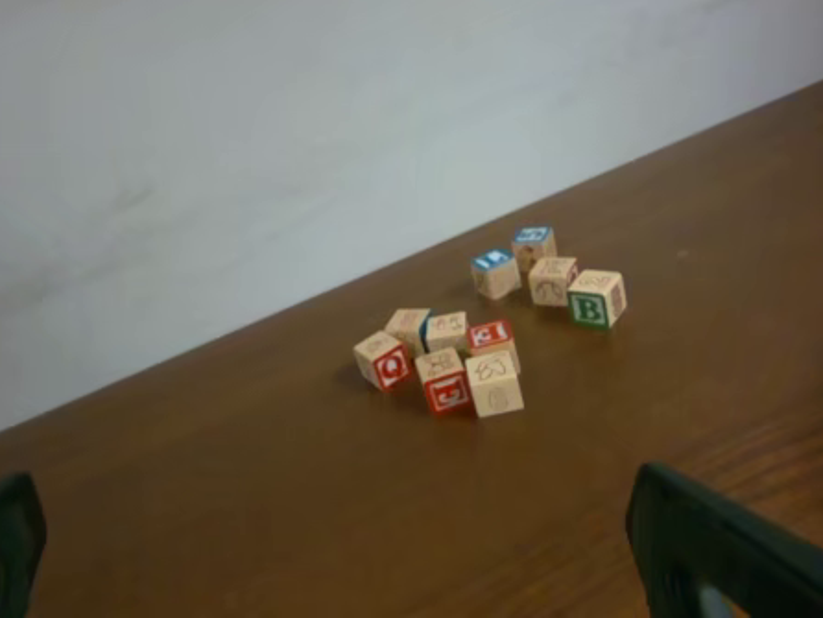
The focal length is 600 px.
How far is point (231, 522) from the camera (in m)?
0.394
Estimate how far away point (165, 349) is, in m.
0.634
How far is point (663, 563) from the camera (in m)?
0.086
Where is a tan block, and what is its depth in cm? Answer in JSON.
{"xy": [556, 270], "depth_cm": 47.9}
